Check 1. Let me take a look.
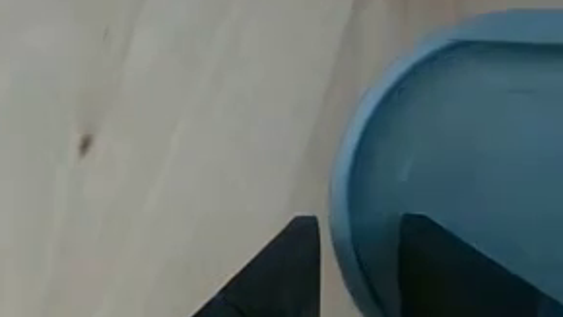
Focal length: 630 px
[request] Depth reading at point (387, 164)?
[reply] roughly 123 millimetres
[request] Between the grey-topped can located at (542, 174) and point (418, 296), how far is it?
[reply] roughly 45 millimetres
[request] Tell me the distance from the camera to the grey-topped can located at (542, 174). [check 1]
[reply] roughly 119 millimetres
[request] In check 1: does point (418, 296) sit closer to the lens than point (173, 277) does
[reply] yes
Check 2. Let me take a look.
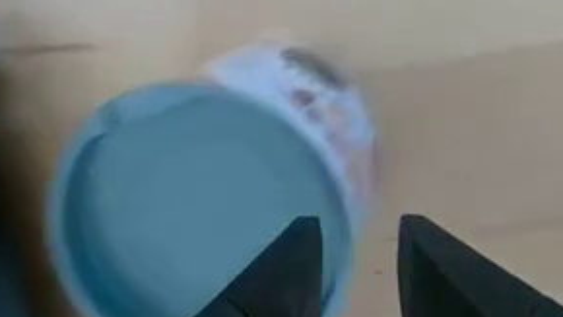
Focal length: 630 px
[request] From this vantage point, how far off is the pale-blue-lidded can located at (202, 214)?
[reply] roughly 130 millimetres
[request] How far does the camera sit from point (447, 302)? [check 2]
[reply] roughly 78 millimetres
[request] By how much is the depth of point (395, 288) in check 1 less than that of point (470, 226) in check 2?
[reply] 50 millimetres
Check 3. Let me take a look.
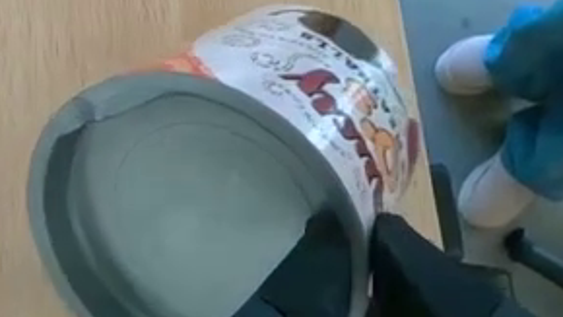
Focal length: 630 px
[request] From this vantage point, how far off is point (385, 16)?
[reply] roughly 197 millimetres
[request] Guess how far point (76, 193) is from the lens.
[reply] roughly 123 millimetres
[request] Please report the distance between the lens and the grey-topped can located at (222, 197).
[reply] roughly 122 millimetres
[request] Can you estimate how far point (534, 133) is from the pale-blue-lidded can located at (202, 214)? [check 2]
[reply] roughly 88 millimetres
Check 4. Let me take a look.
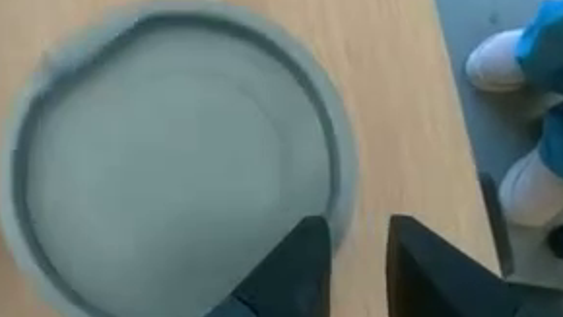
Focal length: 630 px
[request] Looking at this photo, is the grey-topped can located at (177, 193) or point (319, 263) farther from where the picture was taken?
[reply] the grey-topped can located at (177, 193)
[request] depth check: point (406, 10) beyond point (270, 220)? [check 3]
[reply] yes
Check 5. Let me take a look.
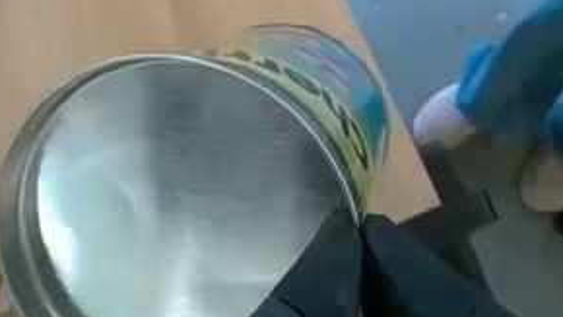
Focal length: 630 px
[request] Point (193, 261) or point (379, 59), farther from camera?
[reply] point (379, 59)
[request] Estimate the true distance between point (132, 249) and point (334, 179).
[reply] roughly 42 millimetres
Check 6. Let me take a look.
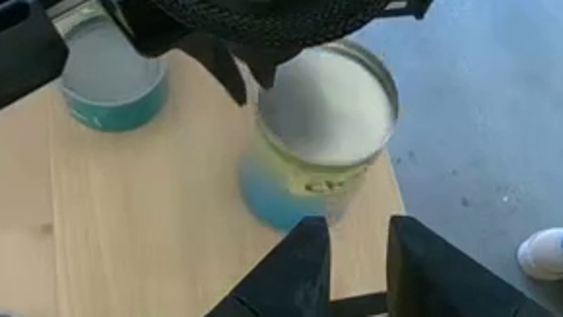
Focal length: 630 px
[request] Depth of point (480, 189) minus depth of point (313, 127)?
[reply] roughly 1075 millimetres
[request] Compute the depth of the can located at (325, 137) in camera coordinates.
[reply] roughly 306 millimetres
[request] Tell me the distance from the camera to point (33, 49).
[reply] roughly 185 millimetres
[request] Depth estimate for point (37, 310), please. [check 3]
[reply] roughly 165 millimetres
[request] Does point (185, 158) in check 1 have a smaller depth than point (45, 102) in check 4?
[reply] yes
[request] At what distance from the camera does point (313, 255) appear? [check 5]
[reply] roughly 87 millimetres
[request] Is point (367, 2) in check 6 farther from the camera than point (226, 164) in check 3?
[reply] yes
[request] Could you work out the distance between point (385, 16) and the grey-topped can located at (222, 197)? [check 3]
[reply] roughly 102 millimetres
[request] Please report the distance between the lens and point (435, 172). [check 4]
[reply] roughly 185 millimetres
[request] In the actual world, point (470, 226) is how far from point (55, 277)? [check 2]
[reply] roughly 130 millimetres
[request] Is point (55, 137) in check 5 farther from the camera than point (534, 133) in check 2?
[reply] no
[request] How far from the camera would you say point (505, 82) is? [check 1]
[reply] roughly 120 millimetres
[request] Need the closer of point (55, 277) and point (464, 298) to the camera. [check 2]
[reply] point (464, 298)
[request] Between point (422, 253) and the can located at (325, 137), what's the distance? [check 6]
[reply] roughly 218 millimetres
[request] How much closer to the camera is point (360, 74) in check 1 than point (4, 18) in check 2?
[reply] 45 millimetres
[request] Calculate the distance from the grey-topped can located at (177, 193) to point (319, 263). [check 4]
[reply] roughly 87 millimetres
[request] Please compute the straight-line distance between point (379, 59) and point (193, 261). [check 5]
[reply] roughly 1084 millimetres
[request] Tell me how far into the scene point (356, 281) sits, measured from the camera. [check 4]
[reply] roughly 176 millimetres
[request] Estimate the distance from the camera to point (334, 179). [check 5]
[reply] roughly 121 millimetres
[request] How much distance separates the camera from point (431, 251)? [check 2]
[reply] roughly 89 millimetres
